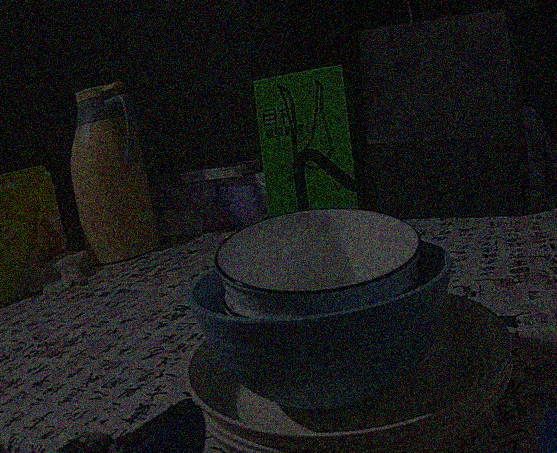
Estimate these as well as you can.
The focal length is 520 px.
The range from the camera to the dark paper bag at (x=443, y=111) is 31.3 in.
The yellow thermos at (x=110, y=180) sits 35.3 in from the camera.
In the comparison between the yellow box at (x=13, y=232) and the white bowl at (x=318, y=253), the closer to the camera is the white bowl.
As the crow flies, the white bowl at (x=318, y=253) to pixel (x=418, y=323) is 4.4 in.
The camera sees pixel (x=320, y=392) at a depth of 9.7 in.
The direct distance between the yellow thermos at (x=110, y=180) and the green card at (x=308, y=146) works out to 14.2 in.
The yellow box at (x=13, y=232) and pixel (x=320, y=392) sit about 29.2 in from each other.
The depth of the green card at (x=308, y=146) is 36.4 in.
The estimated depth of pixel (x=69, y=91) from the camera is 133.6 in.
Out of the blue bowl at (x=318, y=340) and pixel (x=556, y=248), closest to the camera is the blue bowl at (x=318, y=340).
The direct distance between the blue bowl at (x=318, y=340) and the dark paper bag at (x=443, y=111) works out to 26.1 in.
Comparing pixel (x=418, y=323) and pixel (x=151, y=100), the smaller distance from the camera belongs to pixel (x=418, y=323).
